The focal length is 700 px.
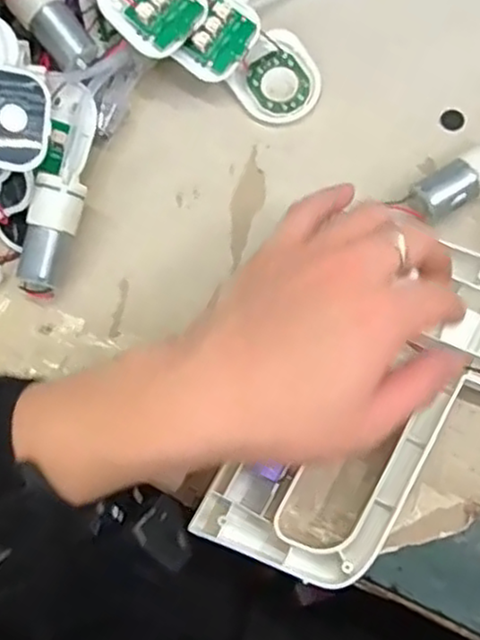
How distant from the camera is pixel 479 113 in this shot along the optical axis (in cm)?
41.7

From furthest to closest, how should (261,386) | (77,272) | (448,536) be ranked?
(77,272), (448,536), (261,386)

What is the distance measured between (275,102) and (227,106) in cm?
2.9

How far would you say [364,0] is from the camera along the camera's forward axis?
1.448 feet

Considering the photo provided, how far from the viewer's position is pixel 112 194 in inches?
16.30

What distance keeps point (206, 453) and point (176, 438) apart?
0.01m

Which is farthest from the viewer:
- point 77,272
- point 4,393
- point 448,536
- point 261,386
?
point 77,272

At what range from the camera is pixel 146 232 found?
406mm

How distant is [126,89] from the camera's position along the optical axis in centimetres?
42.5

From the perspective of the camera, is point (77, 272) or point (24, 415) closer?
point (24, 415)

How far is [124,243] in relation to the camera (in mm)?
403

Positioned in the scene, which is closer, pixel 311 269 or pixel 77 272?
pixel 311 269

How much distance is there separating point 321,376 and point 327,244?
0.06m

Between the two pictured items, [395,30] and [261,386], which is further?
[395,30]

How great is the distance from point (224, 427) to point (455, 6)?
0.33 metres

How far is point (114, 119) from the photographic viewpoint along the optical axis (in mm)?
419

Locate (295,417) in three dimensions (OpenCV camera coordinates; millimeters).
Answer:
(20, 36, 253)

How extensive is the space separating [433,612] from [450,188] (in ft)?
0.72

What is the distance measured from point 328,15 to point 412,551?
319 mm

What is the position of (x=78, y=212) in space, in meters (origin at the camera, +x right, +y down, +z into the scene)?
(-0.087, -0.058, 0.388)

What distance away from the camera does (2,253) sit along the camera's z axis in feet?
1.37

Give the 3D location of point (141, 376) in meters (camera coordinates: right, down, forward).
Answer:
(-0.037, 0.021, 0.263)

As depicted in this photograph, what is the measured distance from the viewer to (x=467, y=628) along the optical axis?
1.096ft
